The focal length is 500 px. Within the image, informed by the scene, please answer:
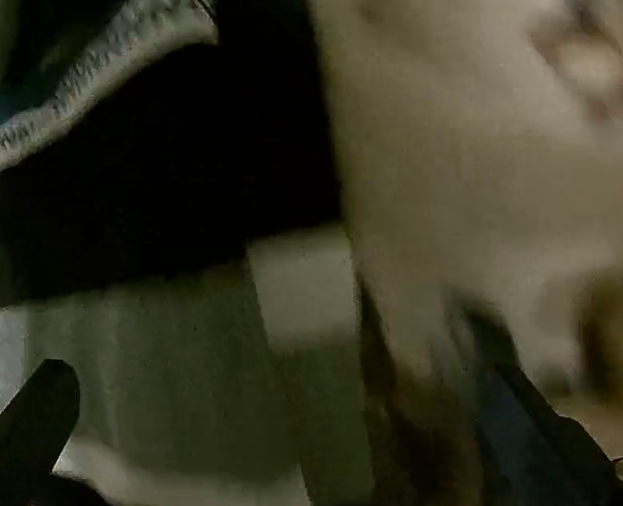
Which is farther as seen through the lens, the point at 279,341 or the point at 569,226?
the point at 279,341

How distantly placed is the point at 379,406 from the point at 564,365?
57mm

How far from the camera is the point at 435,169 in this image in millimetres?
118

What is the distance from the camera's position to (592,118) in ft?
0.305

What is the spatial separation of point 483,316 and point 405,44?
0.072 metres

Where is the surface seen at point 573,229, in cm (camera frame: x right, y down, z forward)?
(5.9, -0.4, 10.0)

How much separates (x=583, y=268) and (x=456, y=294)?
0.033 m

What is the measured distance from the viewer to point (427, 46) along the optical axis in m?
0.113

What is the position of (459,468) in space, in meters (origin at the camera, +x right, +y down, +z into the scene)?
(0.043, 0.062, 0.128)

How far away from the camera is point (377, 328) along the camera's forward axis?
0.137 m

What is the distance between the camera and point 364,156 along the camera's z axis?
130 mm

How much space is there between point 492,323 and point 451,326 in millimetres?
11

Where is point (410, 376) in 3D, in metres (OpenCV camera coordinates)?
(0.028, 0.035, 0.133)

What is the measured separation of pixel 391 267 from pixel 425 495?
7.2 cm

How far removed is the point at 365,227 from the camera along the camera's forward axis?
0.133 meters

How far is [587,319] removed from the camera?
0.332 feet

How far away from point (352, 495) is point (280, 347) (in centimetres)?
5.3

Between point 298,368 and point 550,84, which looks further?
point 298,368

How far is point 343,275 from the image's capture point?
13.6 cm

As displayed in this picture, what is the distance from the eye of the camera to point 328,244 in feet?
0.447

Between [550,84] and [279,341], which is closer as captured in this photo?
[550,84]
